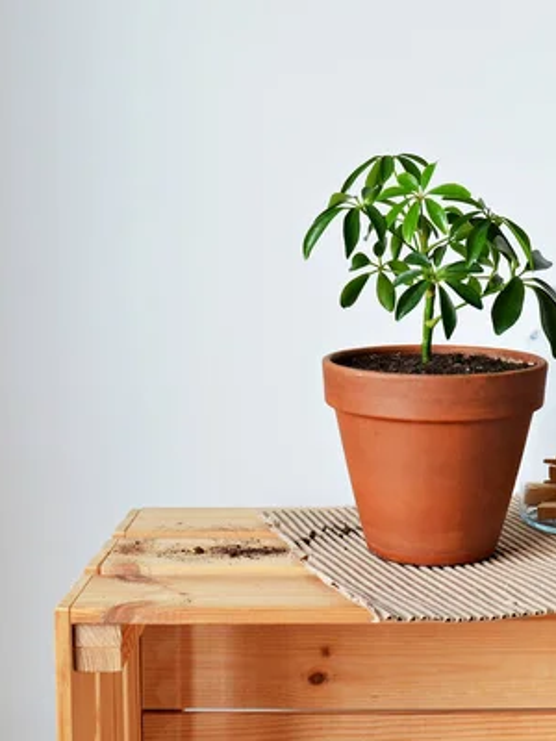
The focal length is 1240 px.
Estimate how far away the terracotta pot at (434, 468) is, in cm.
108.3
